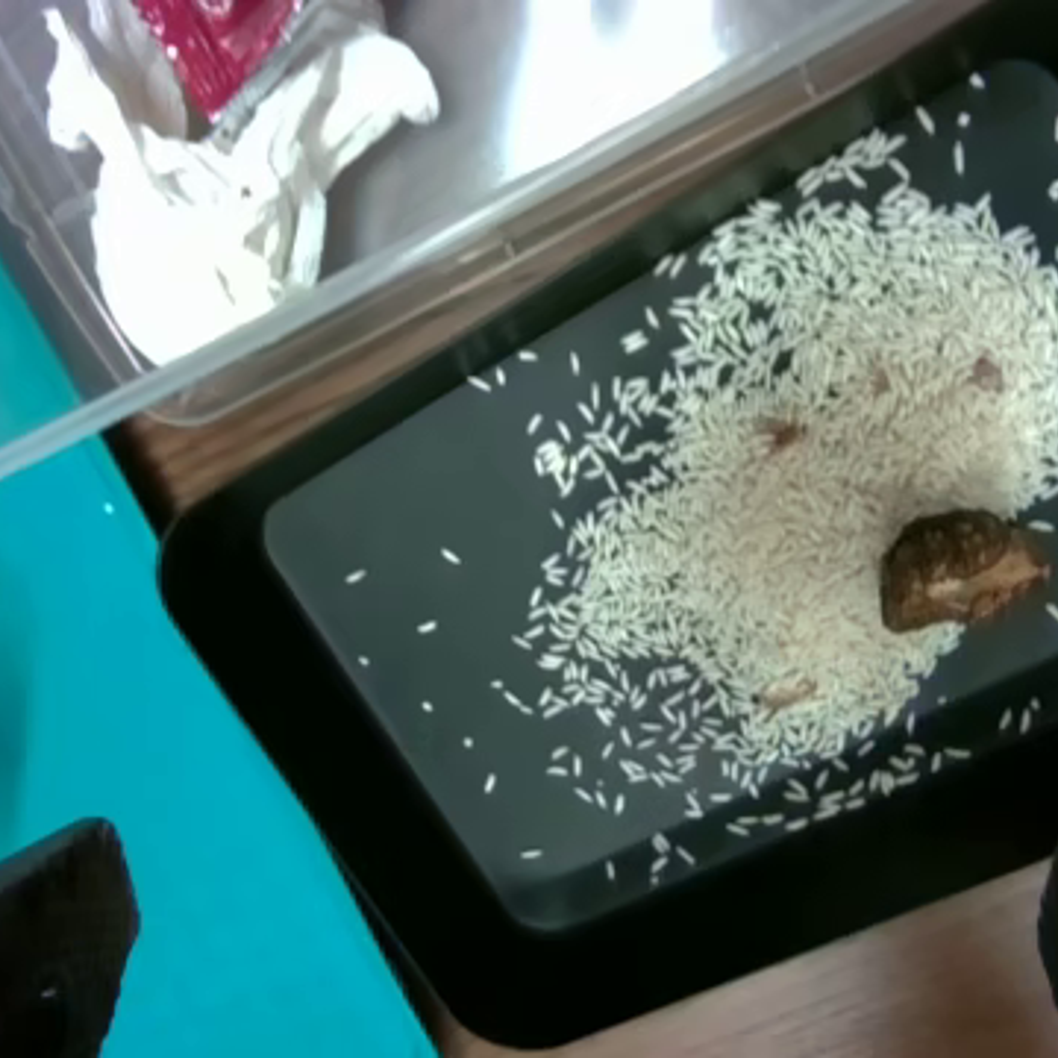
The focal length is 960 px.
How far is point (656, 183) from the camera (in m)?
0.243
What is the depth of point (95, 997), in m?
0.088
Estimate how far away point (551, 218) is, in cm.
25.2
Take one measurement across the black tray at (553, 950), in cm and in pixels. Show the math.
Actual size ≈ 19.5 cm
Opposite edges: (639, 230), (927, 897)
Size in the image = sqrt((927 - 639)^2 + (897 - 230)^2) = 727 px
